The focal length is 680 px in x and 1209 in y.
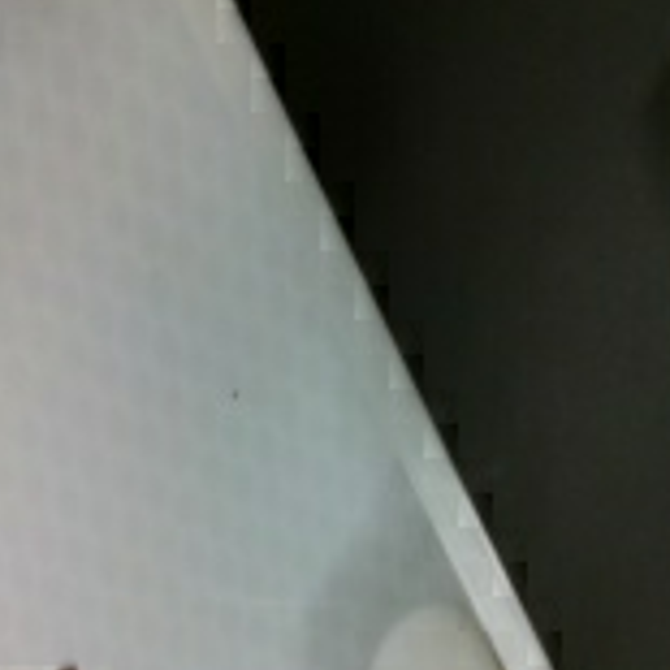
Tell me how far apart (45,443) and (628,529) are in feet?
0.431

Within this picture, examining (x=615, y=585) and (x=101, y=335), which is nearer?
(x=101, y=335)

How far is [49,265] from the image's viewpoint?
0.134 metres

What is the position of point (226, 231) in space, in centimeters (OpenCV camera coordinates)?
(-2.2, -1.2, 13.8)

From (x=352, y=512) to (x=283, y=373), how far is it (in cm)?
2.4

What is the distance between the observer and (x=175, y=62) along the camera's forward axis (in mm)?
132

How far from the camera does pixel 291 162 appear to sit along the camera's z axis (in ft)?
0.451

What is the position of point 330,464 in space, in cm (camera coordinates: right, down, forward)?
(-0.1, 1.6, 14.8)

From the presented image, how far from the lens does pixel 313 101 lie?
0.452 ft

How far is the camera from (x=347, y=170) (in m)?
0.141

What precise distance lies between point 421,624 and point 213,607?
0.150ft

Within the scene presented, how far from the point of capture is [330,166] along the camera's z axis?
0.460 ft

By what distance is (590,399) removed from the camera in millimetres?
156

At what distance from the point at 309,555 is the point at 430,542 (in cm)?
2.7

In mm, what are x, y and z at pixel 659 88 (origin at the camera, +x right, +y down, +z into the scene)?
(69, -29, 148)

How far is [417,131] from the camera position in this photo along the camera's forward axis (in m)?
0.142

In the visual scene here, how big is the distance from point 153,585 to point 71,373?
0.031m

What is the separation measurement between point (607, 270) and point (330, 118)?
6.4cm

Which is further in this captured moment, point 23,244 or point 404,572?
point 404,572

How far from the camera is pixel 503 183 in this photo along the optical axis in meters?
0.146

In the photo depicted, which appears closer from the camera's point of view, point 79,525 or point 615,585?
point 79,525
